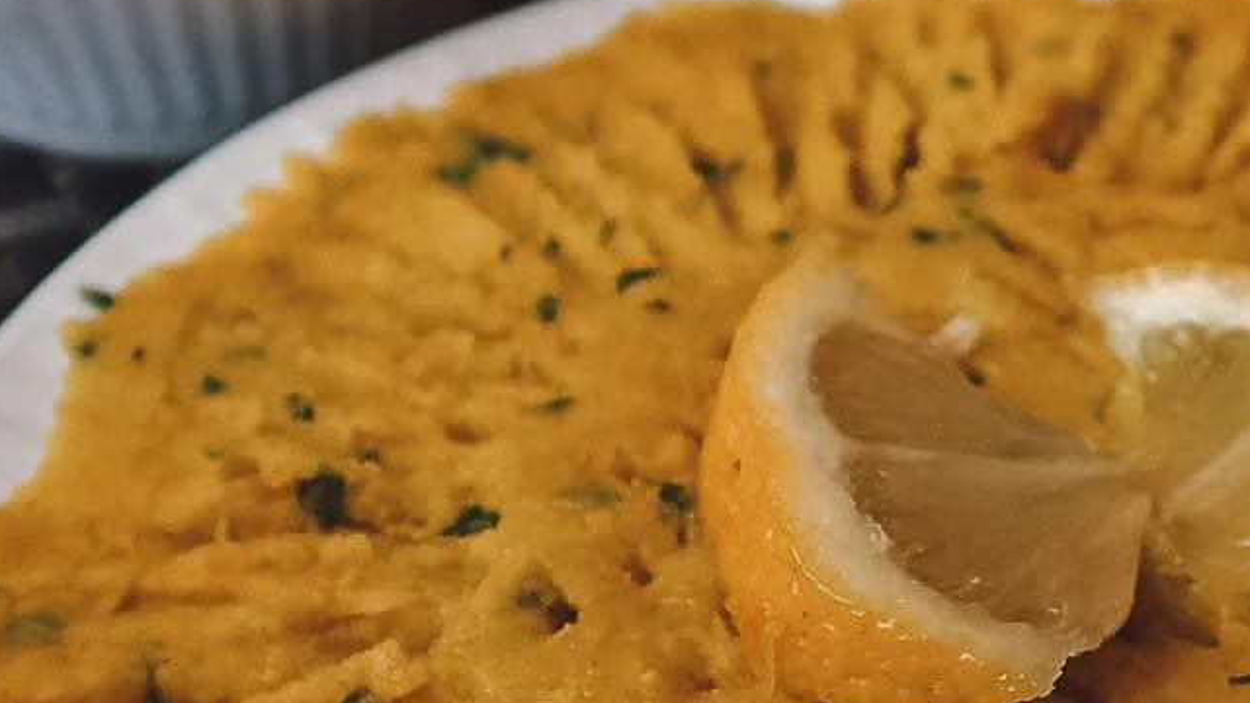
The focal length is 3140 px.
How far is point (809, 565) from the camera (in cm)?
30.8
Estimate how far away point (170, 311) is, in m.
0.356
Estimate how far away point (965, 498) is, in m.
0.321
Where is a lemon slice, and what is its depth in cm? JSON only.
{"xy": [903, 514], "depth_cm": 31.6}
